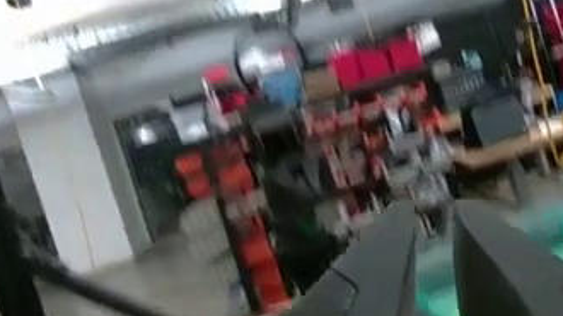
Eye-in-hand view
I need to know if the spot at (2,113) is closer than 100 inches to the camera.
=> No.
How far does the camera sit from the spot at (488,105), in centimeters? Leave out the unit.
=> 236.2
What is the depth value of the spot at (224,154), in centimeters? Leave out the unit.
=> 289.7
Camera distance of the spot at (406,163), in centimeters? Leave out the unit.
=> 236.9
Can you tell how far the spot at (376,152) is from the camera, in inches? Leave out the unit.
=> 95.5
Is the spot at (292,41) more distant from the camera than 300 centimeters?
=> Yes.
